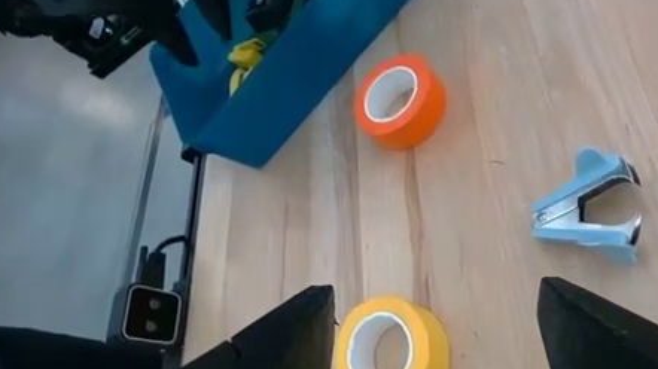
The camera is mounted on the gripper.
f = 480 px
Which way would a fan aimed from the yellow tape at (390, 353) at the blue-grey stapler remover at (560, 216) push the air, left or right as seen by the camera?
right
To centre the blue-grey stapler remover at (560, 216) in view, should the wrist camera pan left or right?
right
